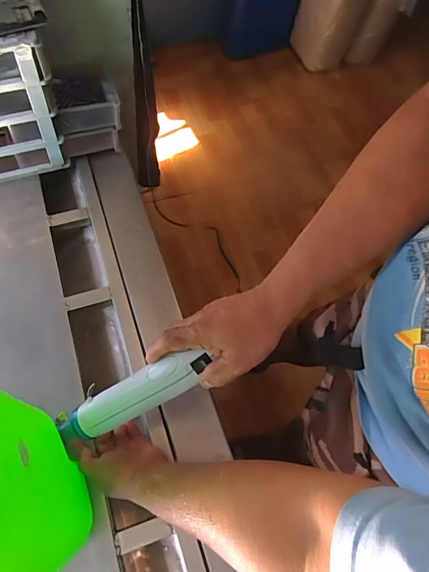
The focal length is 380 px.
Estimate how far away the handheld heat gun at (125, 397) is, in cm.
43.4
